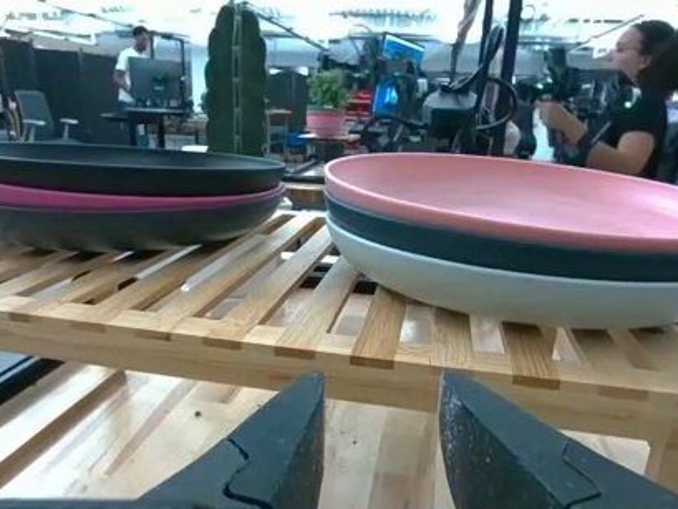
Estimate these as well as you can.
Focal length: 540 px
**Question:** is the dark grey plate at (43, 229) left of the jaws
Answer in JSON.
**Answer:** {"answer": true}

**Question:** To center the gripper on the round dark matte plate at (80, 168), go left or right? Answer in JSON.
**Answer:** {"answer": "left"}

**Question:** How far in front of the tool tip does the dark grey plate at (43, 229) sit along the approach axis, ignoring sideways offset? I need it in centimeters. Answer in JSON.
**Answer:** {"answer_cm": 12}

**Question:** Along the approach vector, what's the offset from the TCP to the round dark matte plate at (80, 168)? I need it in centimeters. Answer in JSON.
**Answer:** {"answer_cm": 13}

